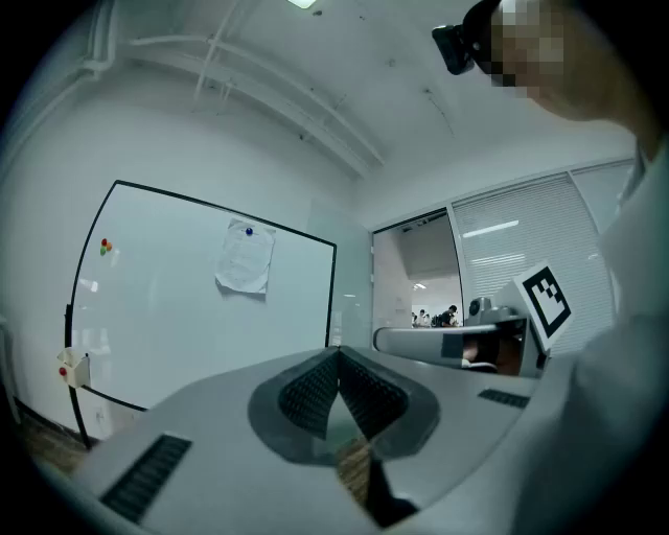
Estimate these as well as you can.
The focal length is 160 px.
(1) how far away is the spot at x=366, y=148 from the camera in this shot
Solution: around 184.9 cm
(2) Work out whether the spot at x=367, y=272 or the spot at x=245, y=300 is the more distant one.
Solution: the spot at x=367, y=272
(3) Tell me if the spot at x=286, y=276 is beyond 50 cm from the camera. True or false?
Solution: true
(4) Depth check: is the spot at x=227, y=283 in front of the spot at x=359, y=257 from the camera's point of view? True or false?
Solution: true
